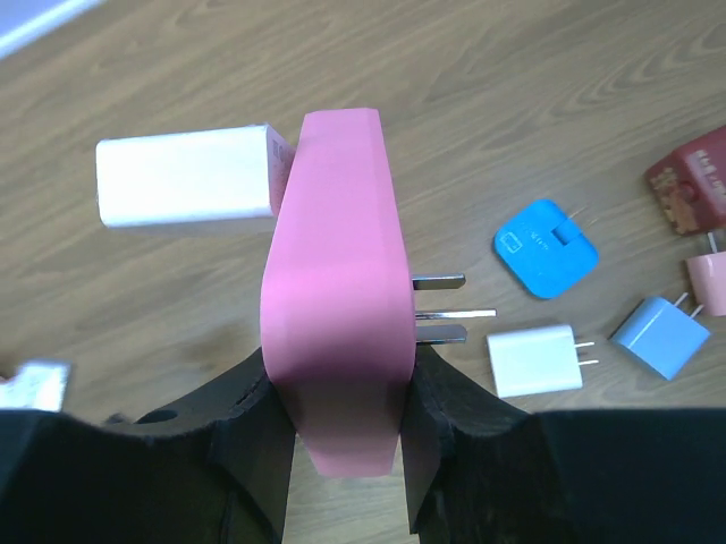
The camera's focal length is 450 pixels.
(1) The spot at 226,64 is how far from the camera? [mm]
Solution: 415
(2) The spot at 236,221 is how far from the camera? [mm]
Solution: 137
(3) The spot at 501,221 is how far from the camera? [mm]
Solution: 351
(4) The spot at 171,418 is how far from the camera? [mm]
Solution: 76
